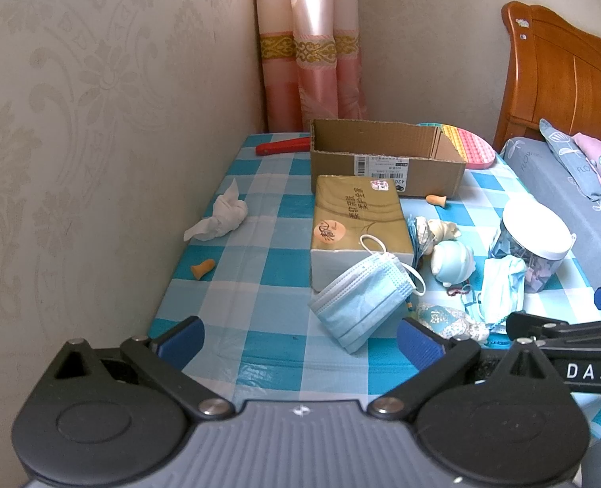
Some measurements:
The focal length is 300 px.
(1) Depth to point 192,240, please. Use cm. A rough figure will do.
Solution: 37 centimeters
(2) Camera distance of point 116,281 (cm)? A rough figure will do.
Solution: 23 centimeters
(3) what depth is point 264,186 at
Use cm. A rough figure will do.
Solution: 45 centimeters
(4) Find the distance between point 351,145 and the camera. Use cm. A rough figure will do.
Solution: 49 centimeters
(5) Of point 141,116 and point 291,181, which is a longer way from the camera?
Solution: point 291,181
